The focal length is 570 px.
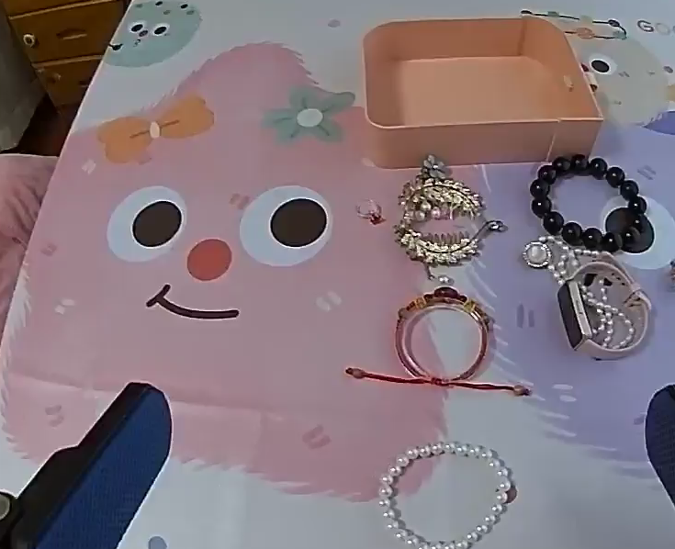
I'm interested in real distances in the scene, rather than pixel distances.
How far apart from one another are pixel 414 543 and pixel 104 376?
233mm

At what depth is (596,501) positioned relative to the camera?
30.0cm

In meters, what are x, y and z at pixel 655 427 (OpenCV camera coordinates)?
(0.066, 0.034, 0.104)

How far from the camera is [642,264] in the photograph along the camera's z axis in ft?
1.218

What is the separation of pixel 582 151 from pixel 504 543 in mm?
296

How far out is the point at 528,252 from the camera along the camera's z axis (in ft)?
1.258

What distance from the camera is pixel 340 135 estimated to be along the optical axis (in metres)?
0.453

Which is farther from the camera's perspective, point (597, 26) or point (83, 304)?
point (597, 26)

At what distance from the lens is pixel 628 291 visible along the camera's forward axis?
360 mm

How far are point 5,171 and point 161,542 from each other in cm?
57.3

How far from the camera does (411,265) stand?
39.0 centimetres

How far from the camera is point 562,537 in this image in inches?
11.53

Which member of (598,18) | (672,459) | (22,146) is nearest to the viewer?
(672,459)

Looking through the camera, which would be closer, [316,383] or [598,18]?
[316,383]

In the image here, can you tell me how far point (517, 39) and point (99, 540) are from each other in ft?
1.651

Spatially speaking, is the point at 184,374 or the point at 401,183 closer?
the point at 184,374

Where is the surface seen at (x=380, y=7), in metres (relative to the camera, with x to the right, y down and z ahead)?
(0.040, -0.272, 0.534)

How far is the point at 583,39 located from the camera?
1.613 ft

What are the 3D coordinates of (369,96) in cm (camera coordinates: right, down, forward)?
(2.4, -14.0, 43.2)

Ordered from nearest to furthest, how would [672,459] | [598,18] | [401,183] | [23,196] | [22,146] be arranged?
[672,459] → [401,183] → [598,18] → [23,196] → [22,146]

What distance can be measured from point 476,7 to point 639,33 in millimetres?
179

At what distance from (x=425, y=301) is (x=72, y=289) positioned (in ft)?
0.877

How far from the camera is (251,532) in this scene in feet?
1.032
